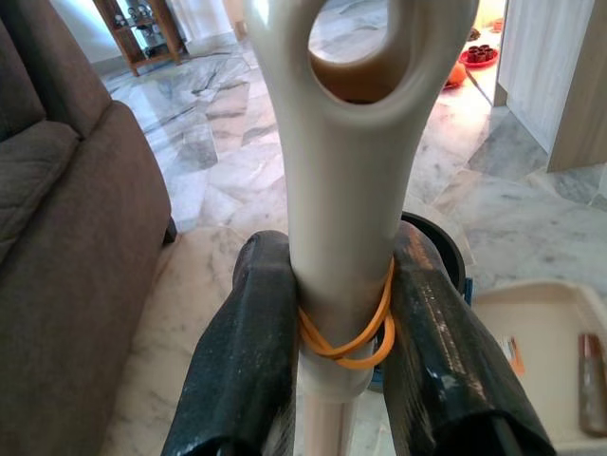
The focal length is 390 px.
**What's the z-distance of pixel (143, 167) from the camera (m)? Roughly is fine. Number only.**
1.03

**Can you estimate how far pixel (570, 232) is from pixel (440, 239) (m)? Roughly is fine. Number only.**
0.49

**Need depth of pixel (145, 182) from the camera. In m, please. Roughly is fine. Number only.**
1.03

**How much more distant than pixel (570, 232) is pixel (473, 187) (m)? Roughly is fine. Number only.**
0.18

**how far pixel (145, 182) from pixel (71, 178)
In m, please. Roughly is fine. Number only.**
0.23

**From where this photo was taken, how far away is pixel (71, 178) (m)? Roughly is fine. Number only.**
0.81

